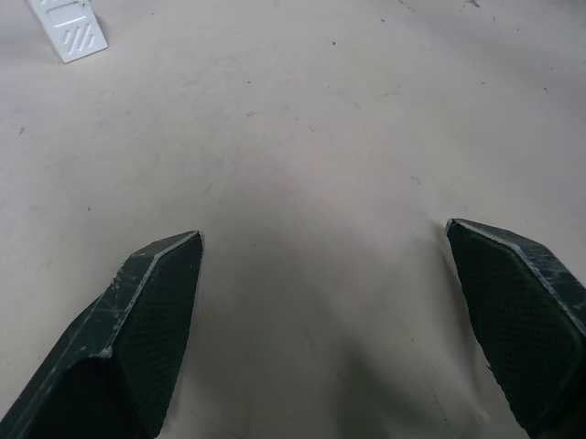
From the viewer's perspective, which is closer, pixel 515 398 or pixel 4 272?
pixel 515 398

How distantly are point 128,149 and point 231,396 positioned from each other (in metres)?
0.090

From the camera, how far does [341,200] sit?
0.113 metres

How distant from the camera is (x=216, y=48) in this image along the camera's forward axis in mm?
159

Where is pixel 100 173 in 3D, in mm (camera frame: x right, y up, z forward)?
(-64, 16, 120)

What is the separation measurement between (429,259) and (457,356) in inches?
1.04

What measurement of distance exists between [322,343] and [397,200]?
0.050 meters

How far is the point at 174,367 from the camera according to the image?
76 mm

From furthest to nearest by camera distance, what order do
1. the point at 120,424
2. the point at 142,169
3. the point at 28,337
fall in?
1. the point at 142,169
2. the point at 28,337
3. the point at 120,424

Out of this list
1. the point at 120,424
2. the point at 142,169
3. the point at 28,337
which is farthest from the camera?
the point at 142,169

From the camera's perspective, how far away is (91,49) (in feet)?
0.503

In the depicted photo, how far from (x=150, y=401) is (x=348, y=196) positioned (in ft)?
0.253

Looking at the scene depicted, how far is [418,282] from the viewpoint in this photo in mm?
98

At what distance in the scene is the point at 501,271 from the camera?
0.074 m

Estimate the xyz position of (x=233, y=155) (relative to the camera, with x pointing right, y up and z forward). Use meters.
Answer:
(-0.021, 0.022, 0.124)

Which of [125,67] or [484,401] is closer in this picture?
[484,401]

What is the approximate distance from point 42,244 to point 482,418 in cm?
12.4

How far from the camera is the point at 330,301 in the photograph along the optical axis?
0.095 metres

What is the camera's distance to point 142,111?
0.448 ft

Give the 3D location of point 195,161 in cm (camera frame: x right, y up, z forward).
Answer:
(-3.3, 2.0, 12.3)

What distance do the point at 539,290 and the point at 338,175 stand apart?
0.068 m

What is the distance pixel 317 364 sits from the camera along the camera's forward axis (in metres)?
0.087

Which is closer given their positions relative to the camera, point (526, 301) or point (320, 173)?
point (526, 301)
